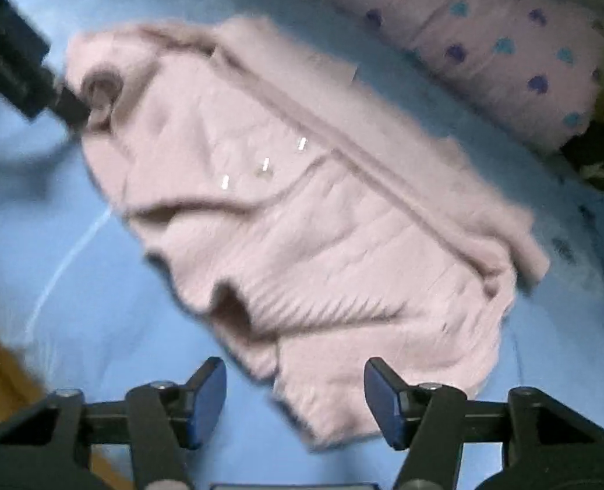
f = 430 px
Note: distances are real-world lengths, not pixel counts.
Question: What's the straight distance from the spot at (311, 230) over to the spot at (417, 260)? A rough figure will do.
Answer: 9 centimetres

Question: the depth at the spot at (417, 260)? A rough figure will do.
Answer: 32 centimetres

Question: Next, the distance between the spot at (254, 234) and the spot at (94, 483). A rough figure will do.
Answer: 20 centimetres

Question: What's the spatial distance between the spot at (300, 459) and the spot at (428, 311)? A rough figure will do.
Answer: 14 centimetres

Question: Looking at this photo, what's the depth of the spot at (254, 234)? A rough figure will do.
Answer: 25 centimetres

